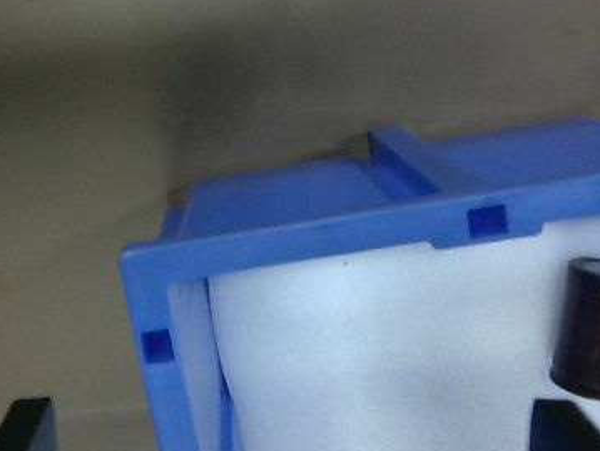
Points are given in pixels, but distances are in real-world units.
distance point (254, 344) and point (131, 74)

~0.131 m

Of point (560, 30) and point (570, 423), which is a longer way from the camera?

point (560, 30)

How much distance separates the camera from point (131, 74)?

~0.329 m

